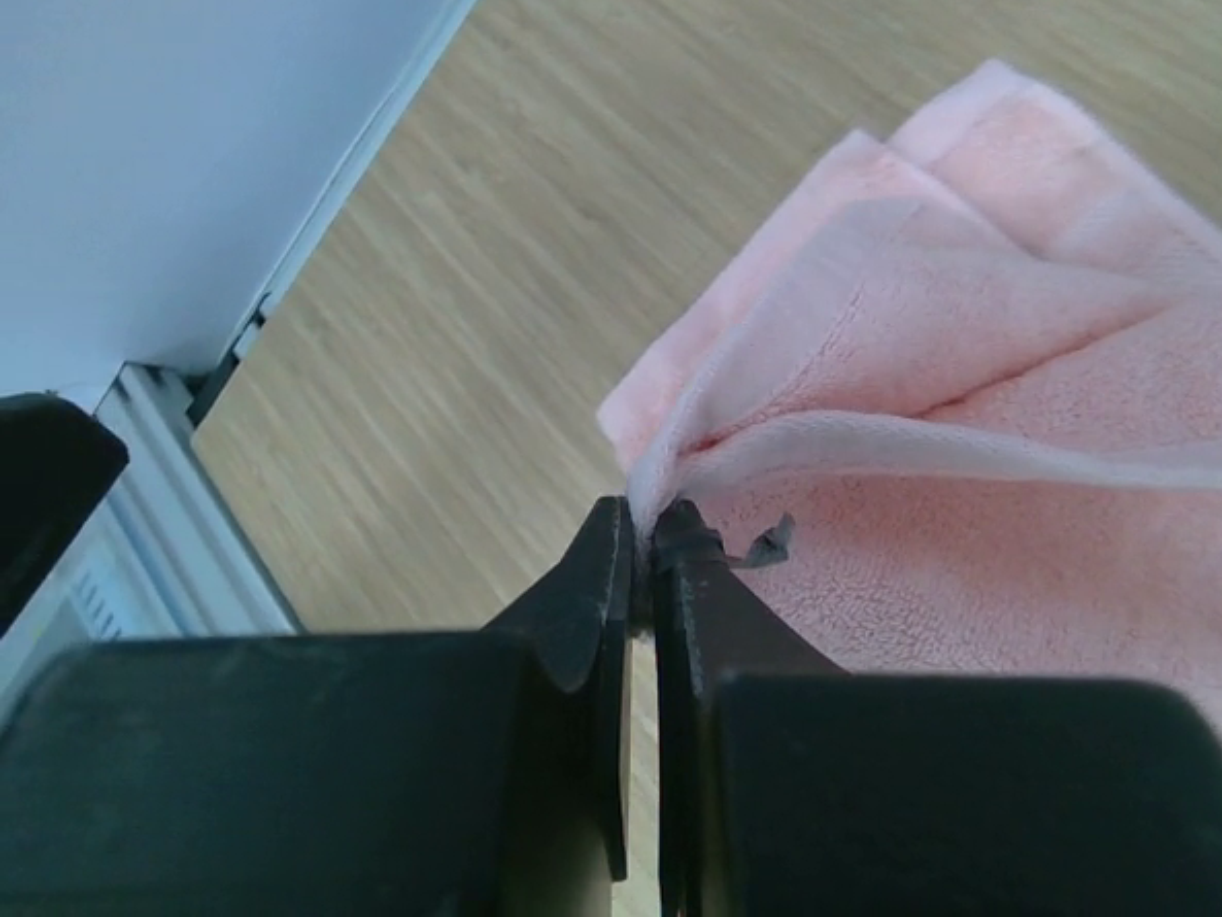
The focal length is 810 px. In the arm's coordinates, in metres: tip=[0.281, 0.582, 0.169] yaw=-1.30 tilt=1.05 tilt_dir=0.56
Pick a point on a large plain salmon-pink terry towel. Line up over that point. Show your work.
Large plain salmon-pink terry towel: at (1019, 390)
Spot straight below the gripper: (840, 515)
Offset right in the image ≈ 0.061 m
Offset up in the image ≈ 0.035 m
Image right, in the arm's axes = (cos(yaw), sin(yaw)) = (cos(-1.30), sin(-1.30)) = (0.267, -0.964)
Image up, in the arm's axes = (-sin(yaw), cos(yaw)) = (0.964, 0.267)
Move = offset right · image right + offset up · image up = 0.061 · (0.267, -0.964) + 0.035 · (0.964, 0.267) = (0.050, -0.049) m
Goal = tip + move = (0.281, 0.582) + (0.050, -0.049) = (0.331, 0.533) m
Length of the move = √(0.050² + (-0.049)²) = 0.070 m
Lined up already (within 0.02 m)? 0.070 ≥ 0.02, so no
